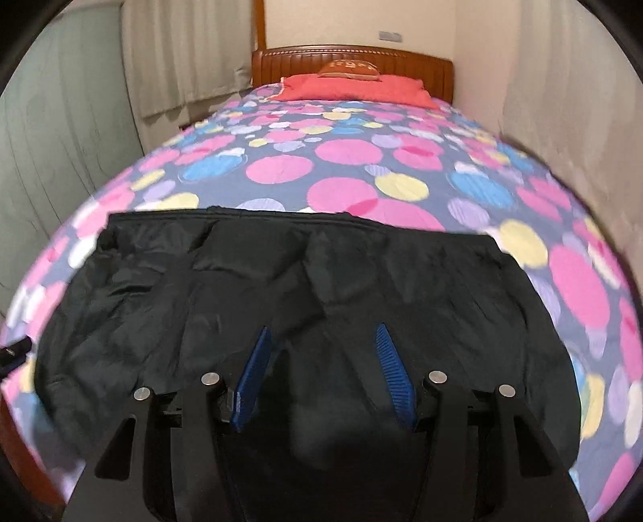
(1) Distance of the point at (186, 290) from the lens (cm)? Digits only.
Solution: 18.7
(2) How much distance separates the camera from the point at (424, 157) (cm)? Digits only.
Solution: 50.2
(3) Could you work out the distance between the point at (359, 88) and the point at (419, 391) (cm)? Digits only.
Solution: 144.4
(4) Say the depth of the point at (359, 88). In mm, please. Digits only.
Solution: 1074
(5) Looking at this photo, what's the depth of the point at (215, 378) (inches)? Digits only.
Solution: 2.7
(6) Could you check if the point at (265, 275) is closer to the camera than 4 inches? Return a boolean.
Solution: false
